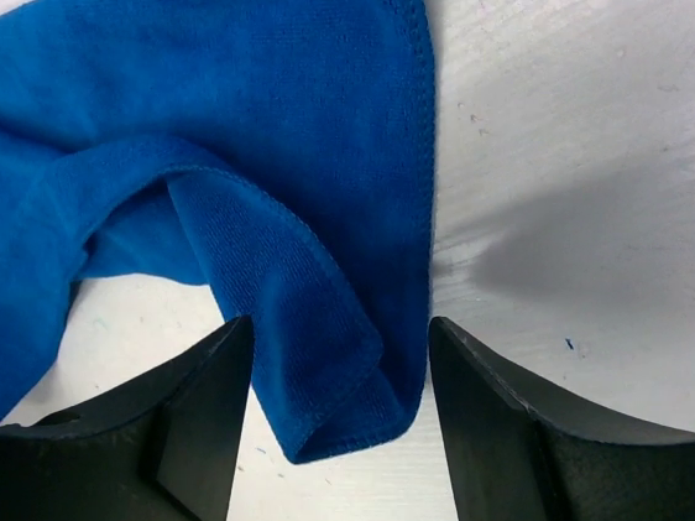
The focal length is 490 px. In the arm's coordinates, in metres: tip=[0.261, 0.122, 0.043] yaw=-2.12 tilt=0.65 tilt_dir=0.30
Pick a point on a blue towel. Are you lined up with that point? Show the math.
Blue towel: at (215, 125)
Going straight down, the gripper lands at: (355, 314)
Offset right in the image ≈ -0.068 m
Offset up in the image ≈ 0.051 m
Image right, in the arm's axes = (cos(yaw), sin(yaw)) = (cos(-2.12), sin(-2.12)) = (-0.522, -0.853)
Image up, in the arm's axes = (-sin(yaw), cos(yaw)) = (0.853, -0.522)
Move = offset right × image right + offset up × image up = -0.068 × (-0.522, -0.853) + 0.051 × (0.853, -0.522) = (0.079, 0.031) m
New position = tip + move = (0.261, 0.122) + (0.079, 0.031) = (0.340, 0.153) m
Distance to move = √(0.079² + 0.031²) = 0.085 m
Lined up (within 0.02 m)? 0.085 ≥ 0.02, so no
